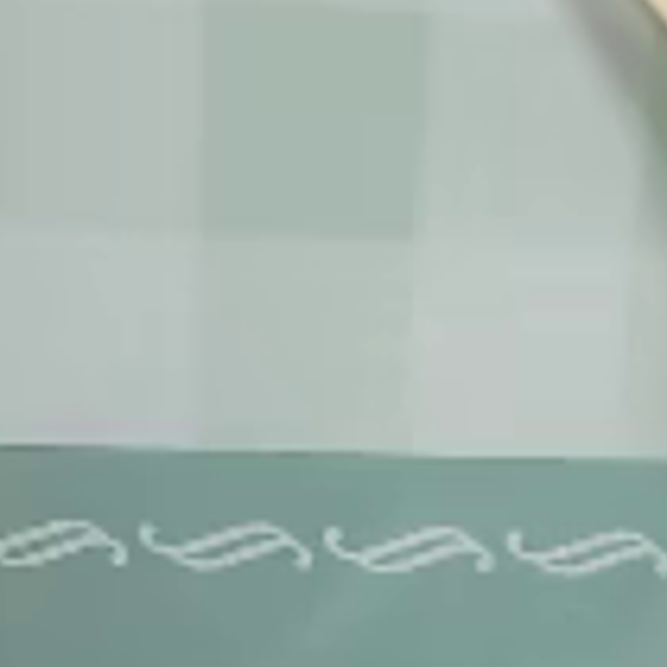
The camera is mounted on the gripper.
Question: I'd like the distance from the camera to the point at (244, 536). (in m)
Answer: 0.286 m

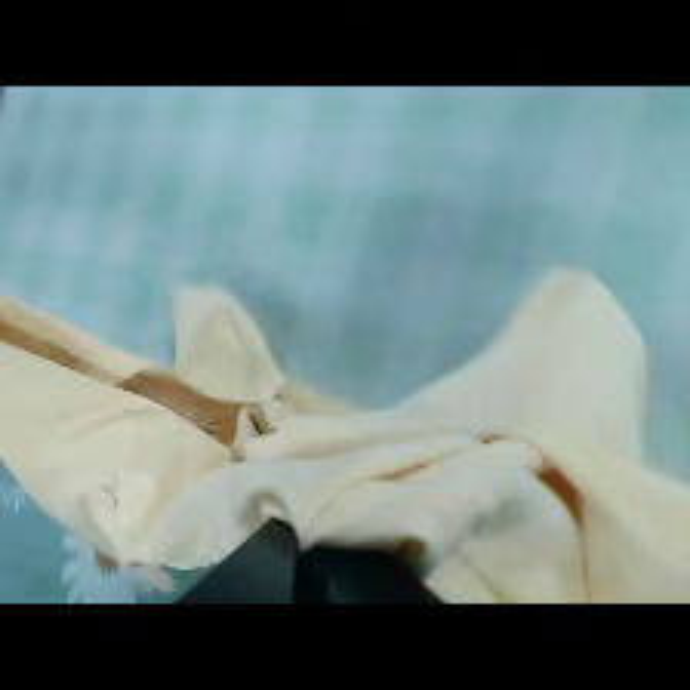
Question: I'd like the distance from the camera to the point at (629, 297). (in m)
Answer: 0.396 m

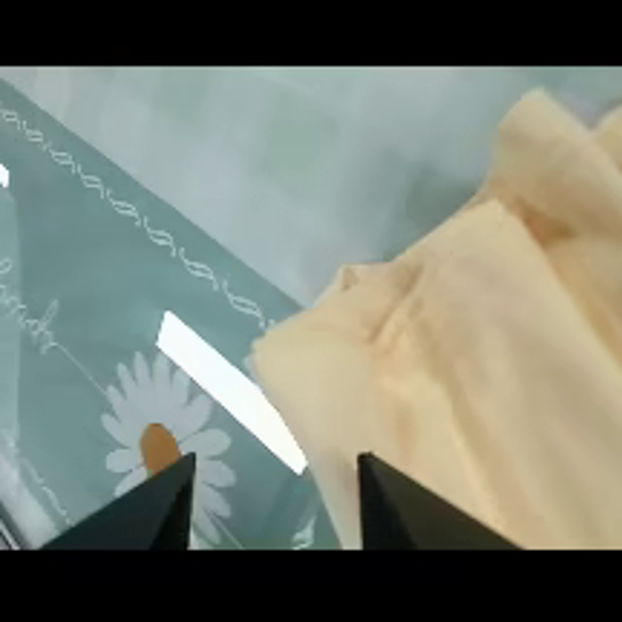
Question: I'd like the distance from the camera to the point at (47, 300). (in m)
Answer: 0.468 m

